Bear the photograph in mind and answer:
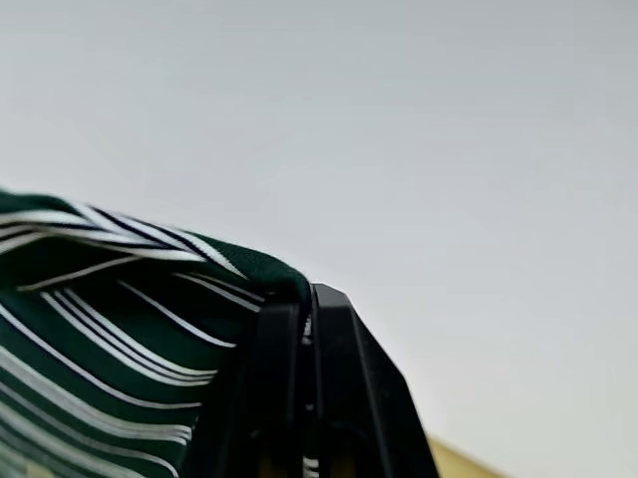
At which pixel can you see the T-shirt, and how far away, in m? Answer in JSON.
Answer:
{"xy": [101, 300], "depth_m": 0.096}

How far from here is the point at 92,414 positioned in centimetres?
10.7

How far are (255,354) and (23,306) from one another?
90mm

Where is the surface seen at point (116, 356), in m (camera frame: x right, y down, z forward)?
(-0.066, 0.032, 0.100)

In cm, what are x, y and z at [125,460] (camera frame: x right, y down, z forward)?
(-7.3, 7.7, 11.4)

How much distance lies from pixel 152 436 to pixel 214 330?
0.171ft

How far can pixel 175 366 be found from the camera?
0.099 m

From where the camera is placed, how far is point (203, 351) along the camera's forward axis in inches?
3.81

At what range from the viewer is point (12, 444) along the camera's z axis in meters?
0.123

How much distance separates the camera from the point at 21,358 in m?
0.105

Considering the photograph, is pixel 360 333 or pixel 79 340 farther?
pixel 79 340

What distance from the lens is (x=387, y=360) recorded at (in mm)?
66

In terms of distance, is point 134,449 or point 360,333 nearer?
point 360,333

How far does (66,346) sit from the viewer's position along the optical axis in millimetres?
101

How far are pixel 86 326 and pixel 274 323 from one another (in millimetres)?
71

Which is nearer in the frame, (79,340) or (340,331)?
(340,331)

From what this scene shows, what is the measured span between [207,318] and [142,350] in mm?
27

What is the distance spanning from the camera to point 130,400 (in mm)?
103
